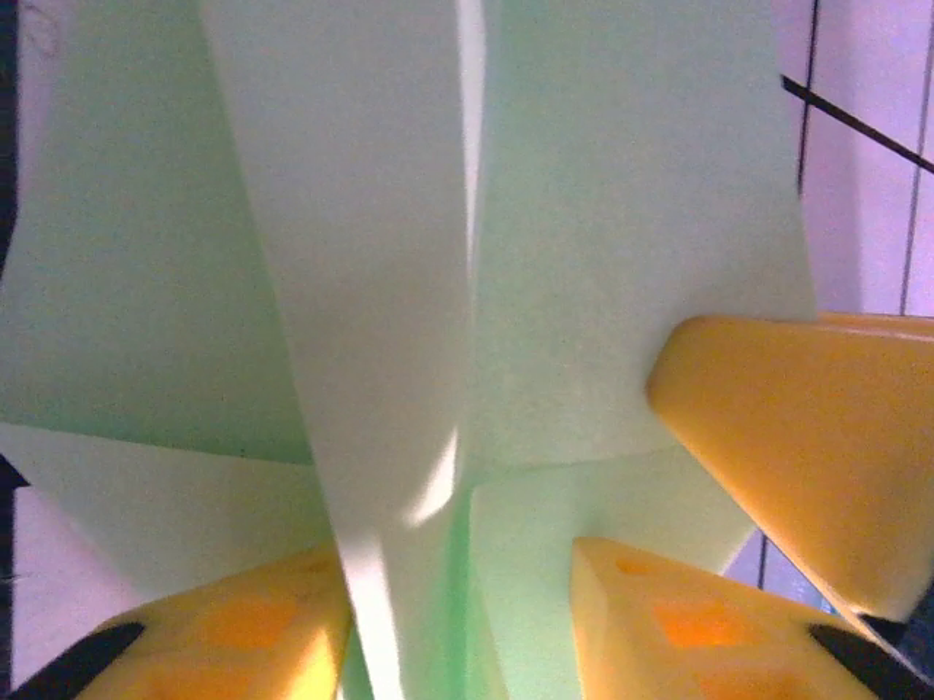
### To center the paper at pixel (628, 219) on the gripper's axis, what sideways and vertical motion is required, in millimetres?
right 24 millimetres and up 51 millimetres

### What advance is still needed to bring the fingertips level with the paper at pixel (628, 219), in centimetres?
2.0 centimetres

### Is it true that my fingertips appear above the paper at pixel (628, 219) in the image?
no

